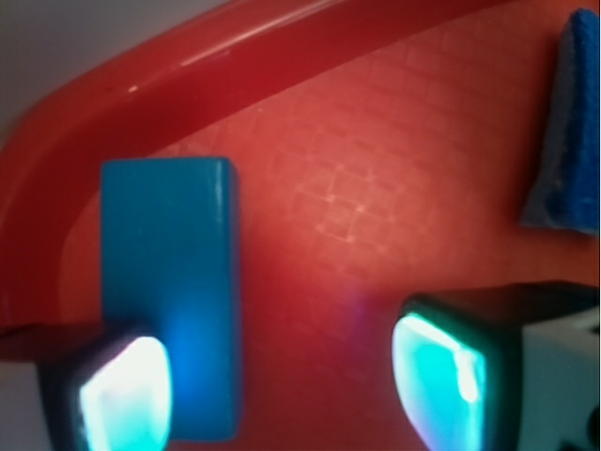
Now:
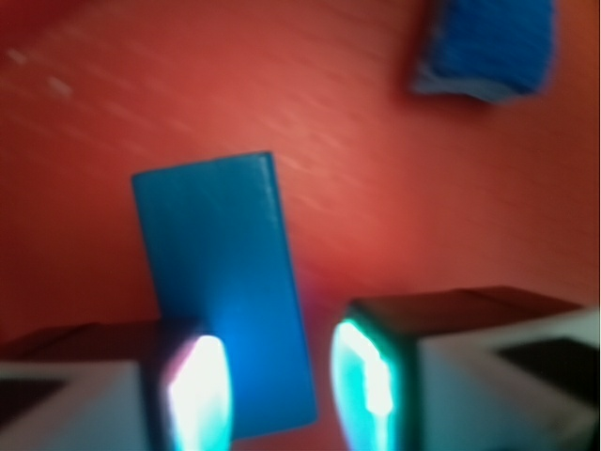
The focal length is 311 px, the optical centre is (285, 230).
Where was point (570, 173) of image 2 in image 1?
out of view
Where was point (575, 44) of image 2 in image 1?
out of view
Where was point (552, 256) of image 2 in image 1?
out of view
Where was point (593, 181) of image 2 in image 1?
out of view
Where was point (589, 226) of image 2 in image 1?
out of view
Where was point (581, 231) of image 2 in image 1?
out of view
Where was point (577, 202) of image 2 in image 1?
out of view
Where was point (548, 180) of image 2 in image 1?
out of view
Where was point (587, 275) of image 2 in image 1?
out of view
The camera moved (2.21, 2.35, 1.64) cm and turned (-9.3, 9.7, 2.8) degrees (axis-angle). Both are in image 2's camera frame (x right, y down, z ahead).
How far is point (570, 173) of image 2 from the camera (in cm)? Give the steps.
In image 1: out of view, so can't triangulate
Estimated depth ≈ 9.8 cm
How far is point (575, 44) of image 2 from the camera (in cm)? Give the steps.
In image 1: out of view, so can't triangulate
Estimated depth ≈ 9.4 cm
